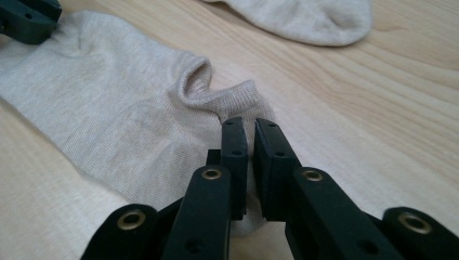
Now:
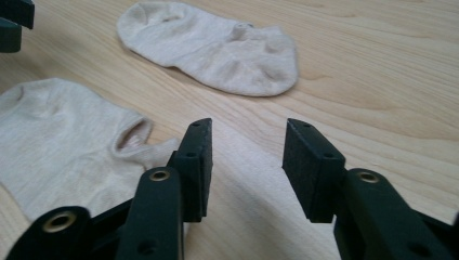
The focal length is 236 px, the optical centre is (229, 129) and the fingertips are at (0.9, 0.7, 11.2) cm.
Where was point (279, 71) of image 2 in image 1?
[351, 17]
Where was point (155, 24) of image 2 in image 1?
out of view
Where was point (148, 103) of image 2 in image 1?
[191, 44]
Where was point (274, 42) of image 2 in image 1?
out of view
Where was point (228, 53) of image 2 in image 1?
out of view
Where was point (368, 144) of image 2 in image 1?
[454, 110]
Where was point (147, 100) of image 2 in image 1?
[189, 40]
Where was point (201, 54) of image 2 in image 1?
out of view
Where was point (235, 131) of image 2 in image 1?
[297, 84]
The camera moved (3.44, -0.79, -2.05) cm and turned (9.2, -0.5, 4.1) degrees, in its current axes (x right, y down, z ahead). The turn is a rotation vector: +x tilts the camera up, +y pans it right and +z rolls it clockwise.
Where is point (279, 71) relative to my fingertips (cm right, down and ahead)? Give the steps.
Same point in image 1: (351, 17)
Lens distortion: small
Corrected for the turn = (351, 17) rotated by (-9.2, 0.5, -4.1) degrees = (339, 52)
Shift in x = 339 - 279 = 60 px
Pixels from centre = 339 - 229 = 110 px
Depth = (focal length · move right - pixels from centre · move ahead) / shift = (236 · 3.44 - 110 · (-2.05)) / 60 = (811.84 - (-225.5)) / 60 = 1037.34 / 60 = 17.3 cm
Right of the camera = (x - centre x) · depth / focal length = (279 - 229) · 17.3 / 236 = 3.7 cm
Down from the camera = (y - centre y) · depth / focal length = (71 - 129) · 17.3 / 236 = -4.3 cm
From the fingertips = (right, down, depth) - fingertips = (3.7, -4.3, 17.3) - (0.9, 0.7, 11.2) = (2.8, -5.0, 6.1) cm
Would the fingertips close on that exact spot? no
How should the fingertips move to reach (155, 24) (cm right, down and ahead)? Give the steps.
Same point in image 1: out of view, so can't triangulate
Depth by eye ≈ 22.3 cm
Right of the camera = (x - centre x) · depth / focal length = (155 - 229) · 22.3 / 236 = -7.0 cm
Down from the camera = (y - centre y) · depth / focal length = (24 - 129) · 22.3 / 236 = -9.9 cm
From the fingertips = (right, down, depth) - fingertips = (-7.0, -9.9, 22.3) - (0.9, 0.7, 11.2) = (-7.9, -10.6, 11.1) cm
Would the fingertips close on that exact spot? no
